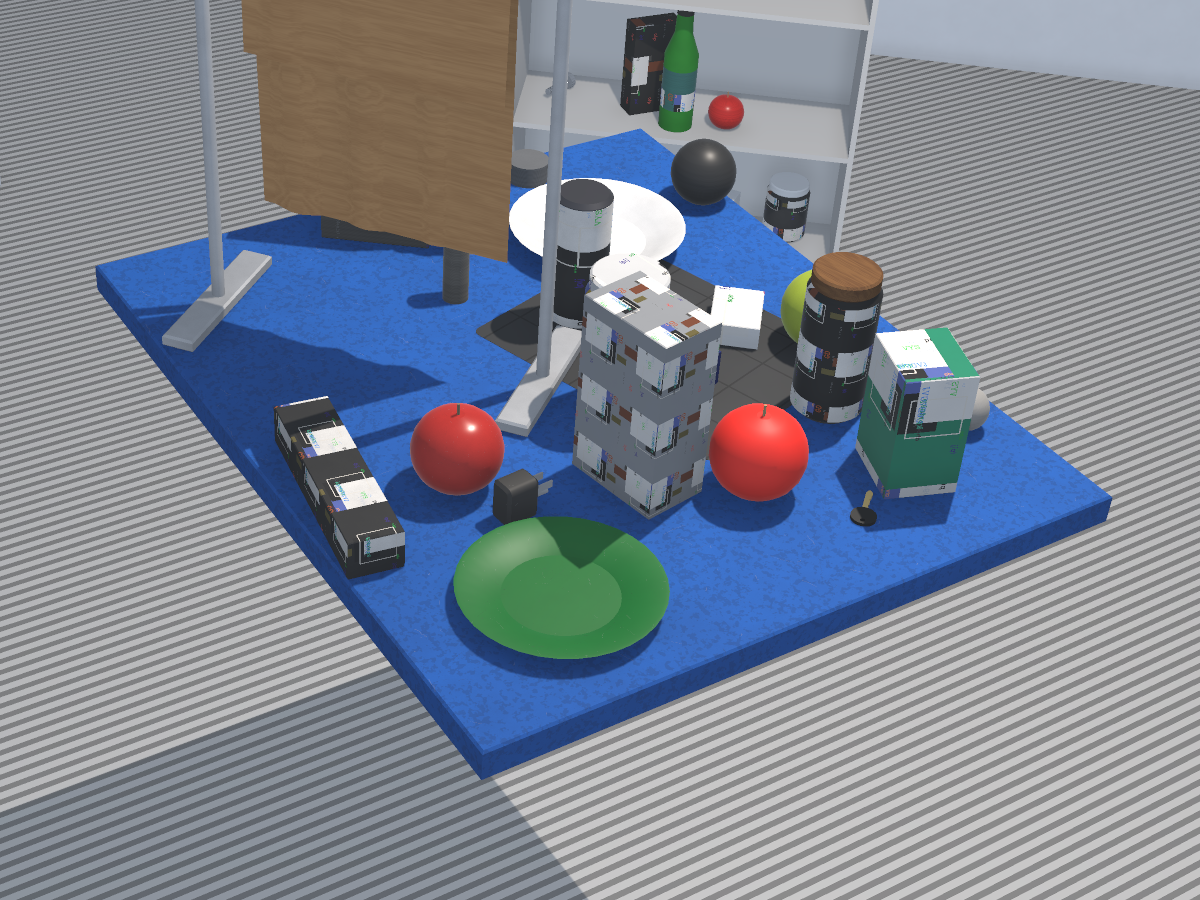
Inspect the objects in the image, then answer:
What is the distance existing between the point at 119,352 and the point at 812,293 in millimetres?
1940

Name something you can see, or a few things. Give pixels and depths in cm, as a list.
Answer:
- ball (703, 172): 201.4 cm

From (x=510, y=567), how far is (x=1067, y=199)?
2.689 m

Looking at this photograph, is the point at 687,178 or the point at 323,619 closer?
the point at 687,178

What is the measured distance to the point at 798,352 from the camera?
5.744ft

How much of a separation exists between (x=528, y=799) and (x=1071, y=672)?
0.827 meters

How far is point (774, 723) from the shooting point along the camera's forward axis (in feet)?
9.120

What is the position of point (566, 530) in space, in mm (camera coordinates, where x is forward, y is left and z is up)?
(1611, 27, -64)

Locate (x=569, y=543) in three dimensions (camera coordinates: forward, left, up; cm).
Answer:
(160.4, 2.4, -7.4)

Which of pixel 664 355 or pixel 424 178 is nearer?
pixel 664 355

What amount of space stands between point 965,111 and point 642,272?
2.814 m

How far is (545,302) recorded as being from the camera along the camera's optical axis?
68.10 inches

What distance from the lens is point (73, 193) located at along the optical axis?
12.387 feet

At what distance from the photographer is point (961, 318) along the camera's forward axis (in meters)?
3.633

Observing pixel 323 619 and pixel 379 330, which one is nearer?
pixel 379 330

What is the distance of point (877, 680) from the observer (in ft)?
9.390

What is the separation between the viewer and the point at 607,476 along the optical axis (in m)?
1.668

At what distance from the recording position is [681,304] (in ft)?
5.233
